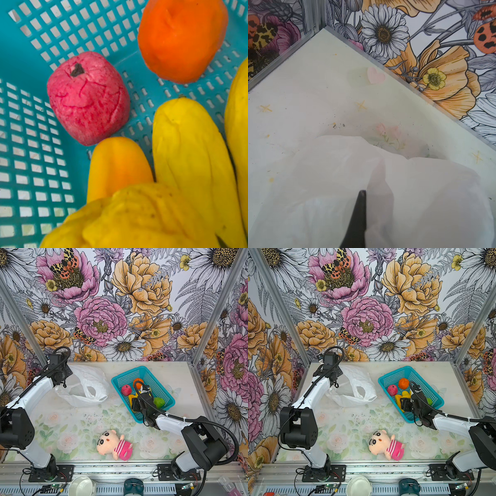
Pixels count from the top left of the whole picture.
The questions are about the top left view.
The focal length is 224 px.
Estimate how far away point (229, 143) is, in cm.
14.0
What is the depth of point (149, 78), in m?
0.224
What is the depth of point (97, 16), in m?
0.209
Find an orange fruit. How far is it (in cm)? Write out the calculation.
Position in the image: (182, 30)
Edges: (141, 18), (222, 44)
Apparent span = sqrt((222 - 141)^2 + (44 - 18)^2) = 85 px
Real span: about 6.3 cm
Depth = focal length * real span / apparent span = 224 * 6.3 / 85 = 16.6 cm
